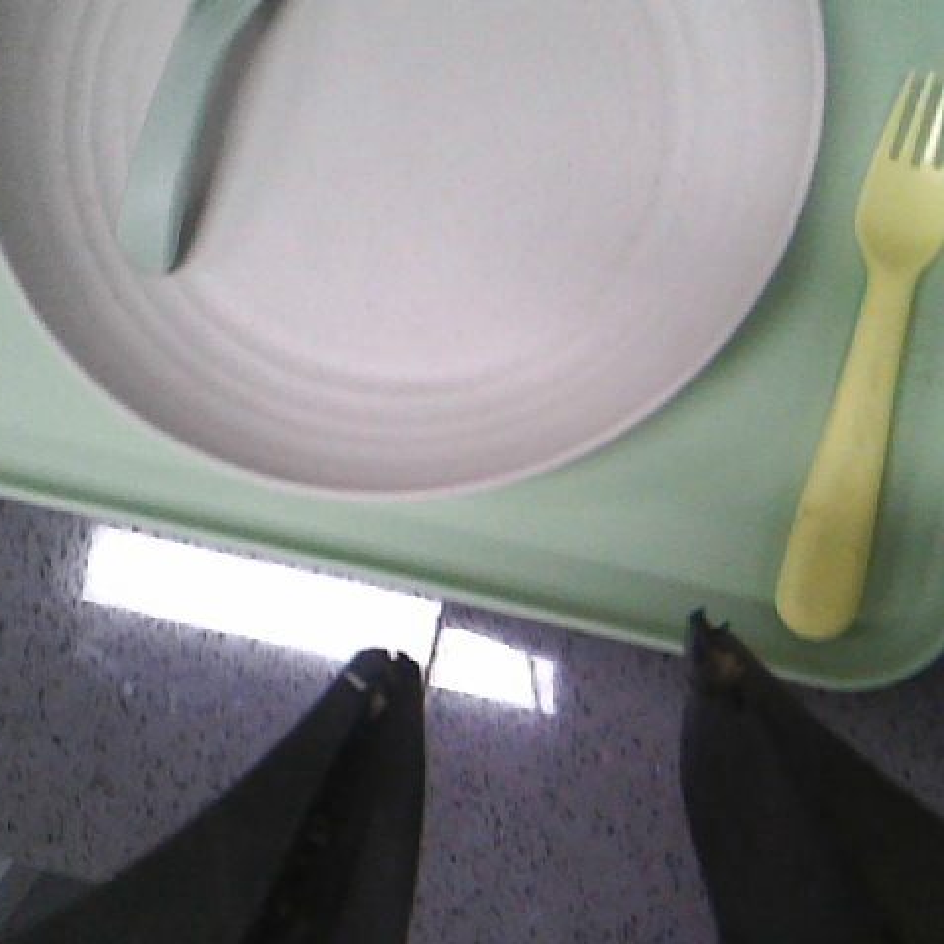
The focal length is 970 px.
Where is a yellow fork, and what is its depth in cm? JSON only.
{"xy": [915, 172], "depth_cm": 27.3}
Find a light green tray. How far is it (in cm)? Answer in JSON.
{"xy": [661, 526], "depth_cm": 27.6}
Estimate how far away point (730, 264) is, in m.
0.259
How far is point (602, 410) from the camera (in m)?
0.256
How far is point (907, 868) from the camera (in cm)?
6.8
